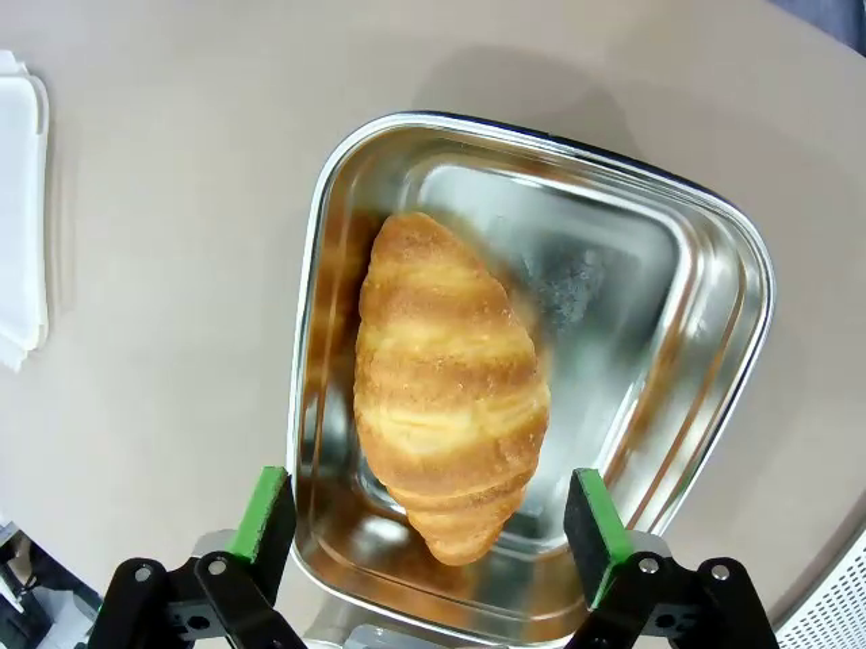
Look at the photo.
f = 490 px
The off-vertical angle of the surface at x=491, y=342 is 46°.
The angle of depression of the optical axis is 65°.
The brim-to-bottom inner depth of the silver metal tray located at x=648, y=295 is 5.3 centimeters.
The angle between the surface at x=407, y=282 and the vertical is 59°.
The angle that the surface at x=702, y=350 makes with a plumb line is 3°.
